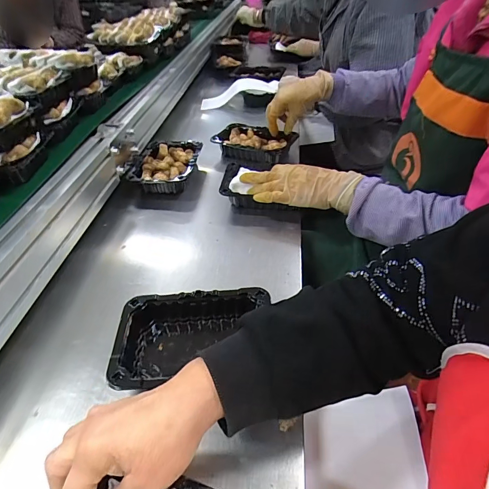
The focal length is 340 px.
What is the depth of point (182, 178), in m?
0.72
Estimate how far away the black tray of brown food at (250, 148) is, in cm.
82.9
